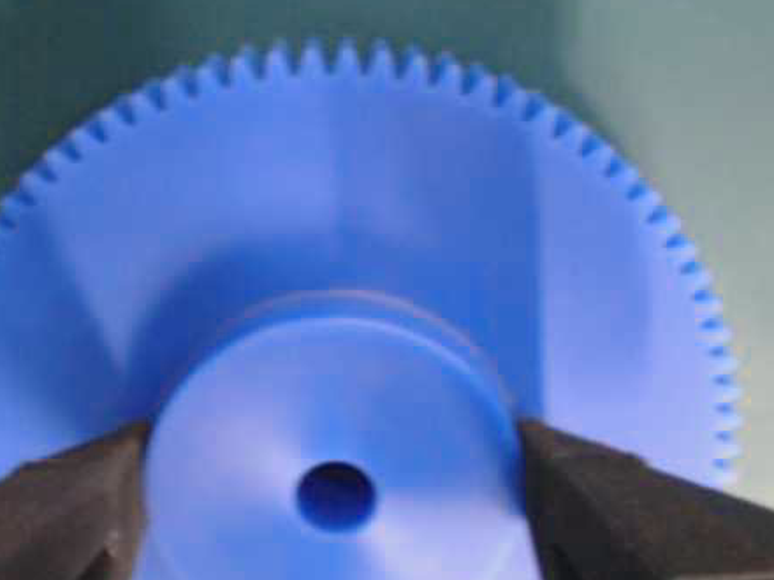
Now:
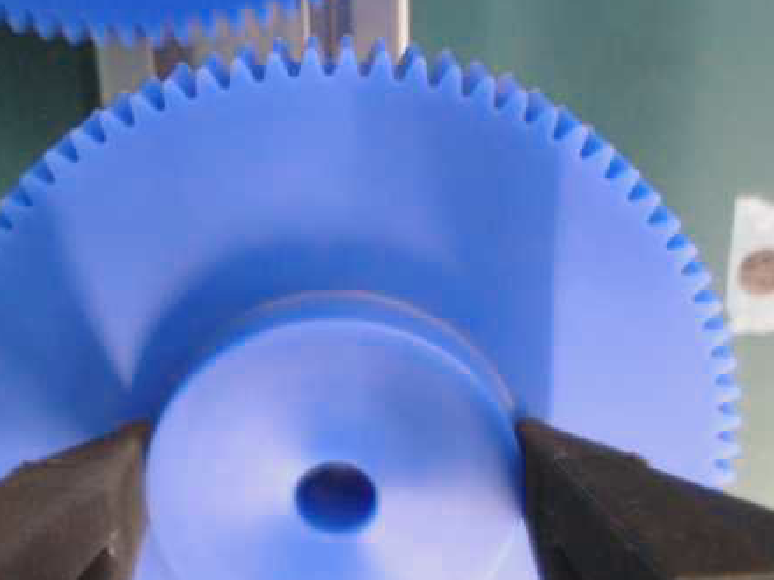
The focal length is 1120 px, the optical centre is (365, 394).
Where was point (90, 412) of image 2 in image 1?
moved
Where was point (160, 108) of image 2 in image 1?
moved
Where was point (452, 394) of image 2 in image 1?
moved
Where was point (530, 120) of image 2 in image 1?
moved
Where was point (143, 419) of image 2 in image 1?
moved
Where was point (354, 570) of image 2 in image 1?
moved
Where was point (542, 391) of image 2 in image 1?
moved
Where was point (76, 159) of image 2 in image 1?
moved
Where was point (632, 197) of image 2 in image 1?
moved
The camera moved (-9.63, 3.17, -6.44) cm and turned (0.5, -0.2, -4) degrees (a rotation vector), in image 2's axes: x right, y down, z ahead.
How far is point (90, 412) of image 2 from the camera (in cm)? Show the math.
In image 1: it moved, so can't triangulate
Depth by eye: about 16.6 cm
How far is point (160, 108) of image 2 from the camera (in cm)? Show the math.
In image 1: it moved, so can't triangulate
Depth by eye: about 15.1 cm
